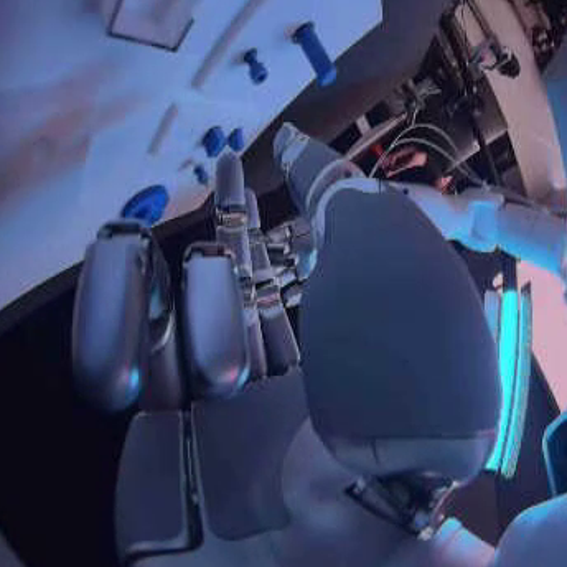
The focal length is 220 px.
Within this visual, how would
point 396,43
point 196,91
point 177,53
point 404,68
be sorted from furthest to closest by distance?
point 404,68 → point 396,43 → point 196,91 → point 177,53

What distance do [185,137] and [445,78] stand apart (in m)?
0.66

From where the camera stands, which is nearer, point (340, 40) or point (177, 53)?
point (177, 53)

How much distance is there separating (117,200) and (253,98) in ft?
0.54

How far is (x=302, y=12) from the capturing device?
0.379 ft

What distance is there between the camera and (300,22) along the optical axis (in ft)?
0.41

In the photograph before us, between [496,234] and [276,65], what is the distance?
1.785 ft

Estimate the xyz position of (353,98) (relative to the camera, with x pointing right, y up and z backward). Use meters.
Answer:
(0.145, 0.311, -0.383)

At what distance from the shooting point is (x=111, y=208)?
192 millimetres

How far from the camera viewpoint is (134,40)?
0.06 metres

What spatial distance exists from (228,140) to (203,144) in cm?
3.3

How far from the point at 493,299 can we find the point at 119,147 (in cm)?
75.4

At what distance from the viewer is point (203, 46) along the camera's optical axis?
0.11m

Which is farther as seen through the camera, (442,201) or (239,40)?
(442,201)

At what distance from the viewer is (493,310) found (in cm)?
42.3

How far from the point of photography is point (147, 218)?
0.770 feet

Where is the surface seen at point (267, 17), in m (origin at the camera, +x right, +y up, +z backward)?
(-0.015, 0.143, -0.105)

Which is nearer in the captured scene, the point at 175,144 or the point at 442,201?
the point at 175,144

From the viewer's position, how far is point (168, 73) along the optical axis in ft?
0.36

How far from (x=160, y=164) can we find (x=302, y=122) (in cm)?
26.3

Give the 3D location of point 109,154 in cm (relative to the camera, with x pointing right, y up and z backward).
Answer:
(-13.9, 7.4, -13.2)

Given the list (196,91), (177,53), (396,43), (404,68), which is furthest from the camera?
(404,68)

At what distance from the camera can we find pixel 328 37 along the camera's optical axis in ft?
0.53
